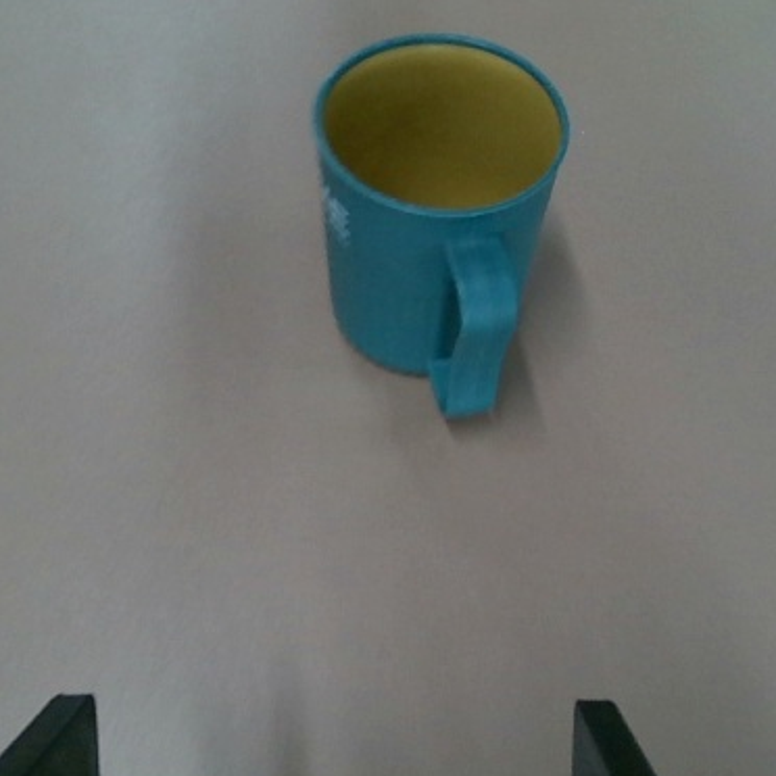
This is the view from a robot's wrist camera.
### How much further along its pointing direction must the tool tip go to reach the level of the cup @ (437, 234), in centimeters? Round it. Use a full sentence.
For the fingertips to be even with the cup @ (437, 234), the arm must advance 9cm.

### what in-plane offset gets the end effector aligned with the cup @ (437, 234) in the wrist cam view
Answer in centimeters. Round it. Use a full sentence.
In the plane perpendicular to the gripper's axis, the tool must move to align with the cup @ (437, 234) by 2cm right and 11cm up.

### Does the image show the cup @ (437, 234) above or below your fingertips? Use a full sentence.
In the image, the cup @ (437, 234) is above the fingertips.

